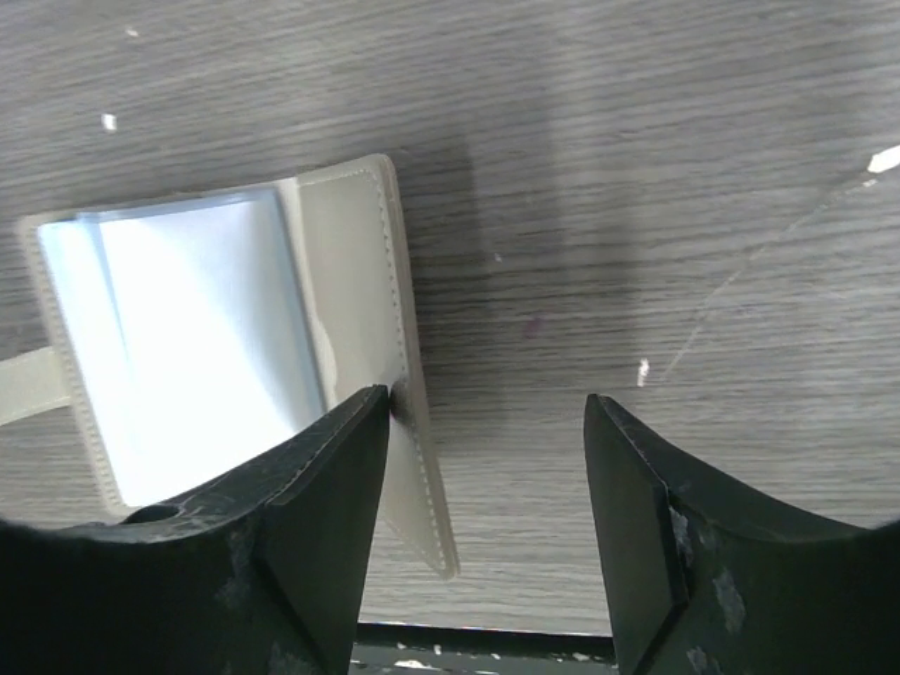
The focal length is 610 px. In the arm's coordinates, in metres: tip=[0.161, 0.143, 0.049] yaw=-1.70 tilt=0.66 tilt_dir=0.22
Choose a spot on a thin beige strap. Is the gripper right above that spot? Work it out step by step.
Thin beige strap: at (14, 387)
Going straight down, the gripper lands at: (516, 360)
Gap right in the image ≈ -0.170 m
Gap up in the image ≈ -0.015 m
Image right, in the arm's axes = (cos(yaw), sin(yaw)) = (cos(-1.70), sin(-1.70)) = (-0.129, -0.992)
Image up, in the arm's axes = (-sin(yaw), cos(yaw)) = (0.992, -0.129)
Move = gap right * image right + gap up * image up = -0.170 * (-0.129, -0.992) + (-0.015) * (0.992, -0.129) = (0.007, 0.171) m
Goal = tip + move = (0.161, 0.143) + (0.007, 0.171) = (0.168, 0.314) m
Length of the move = sqrt(0.007^2 + 0.171^2) = 0.171 m
Lined up (within 0.02 m)? 0.171 >= 0.02, so no
